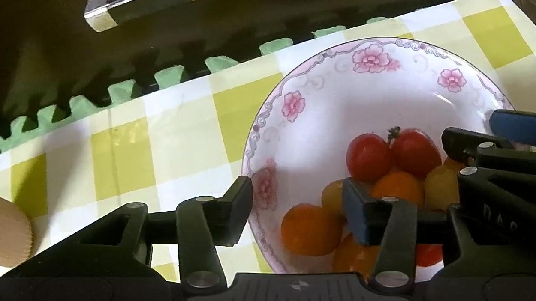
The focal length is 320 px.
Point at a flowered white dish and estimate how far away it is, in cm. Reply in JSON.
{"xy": [372, 85], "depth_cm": 21.8}
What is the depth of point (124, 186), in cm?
20.6
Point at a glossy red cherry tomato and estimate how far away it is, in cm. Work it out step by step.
Location: (368, 158)
Opposite edges: (369, 133), (369, 182)
Apparent size = 182 - 133 = 49 px
Physical size: about 2.9 cm
Distance from the camera = focal length * physical size / apparent size = 320 * 2.9 / 49 = 18.9 cm
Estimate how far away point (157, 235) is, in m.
0.093
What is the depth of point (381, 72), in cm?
21.8
